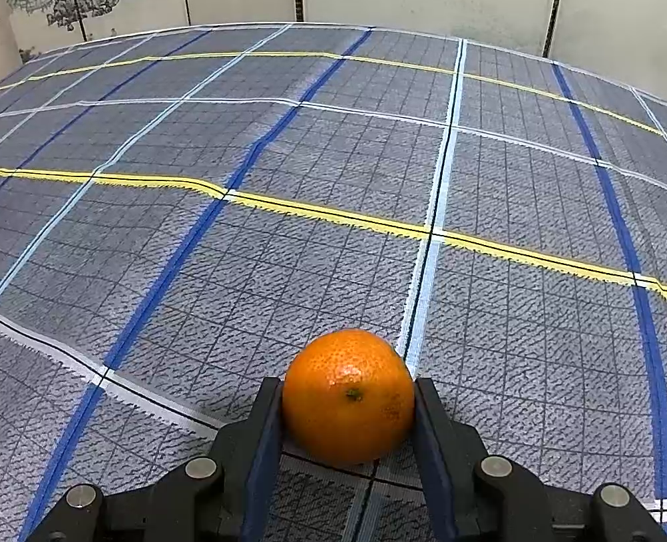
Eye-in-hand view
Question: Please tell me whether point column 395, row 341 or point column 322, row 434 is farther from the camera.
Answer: point column 395, row 341

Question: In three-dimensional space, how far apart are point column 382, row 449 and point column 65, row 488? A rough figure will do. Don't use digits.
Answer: one hundred ten millimetres

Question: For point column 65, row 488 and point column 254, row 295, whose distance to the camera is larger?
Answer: point column 254, row 295

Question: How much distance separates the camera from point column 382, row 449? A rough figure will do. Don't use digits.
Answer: one hundred two millimetres

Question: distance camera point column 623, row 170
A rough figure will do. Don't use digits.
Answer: two hundred twenty-two millimetres

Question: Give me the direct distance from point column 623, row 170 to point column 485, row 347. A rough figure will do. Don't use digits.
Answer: one hundred ninety millimetres

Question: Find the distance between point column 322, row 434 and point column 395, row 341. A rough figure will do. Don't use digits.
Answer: fifty-two millimetres

